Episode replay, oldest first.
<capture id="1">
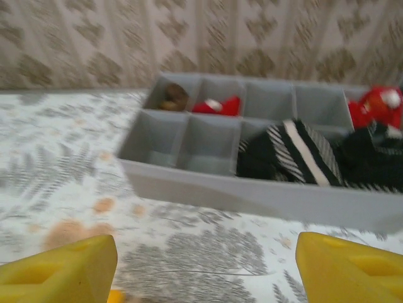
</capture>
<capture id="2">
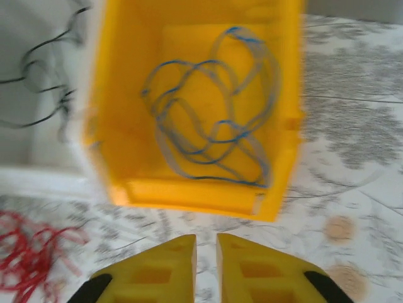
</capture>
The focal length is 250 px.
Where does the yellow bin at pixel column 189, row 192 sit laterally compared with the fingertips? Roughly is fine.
Left: 1 cm.

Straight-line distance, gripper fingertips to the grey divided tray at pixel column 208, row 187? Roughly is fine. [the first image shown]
~16 cm.

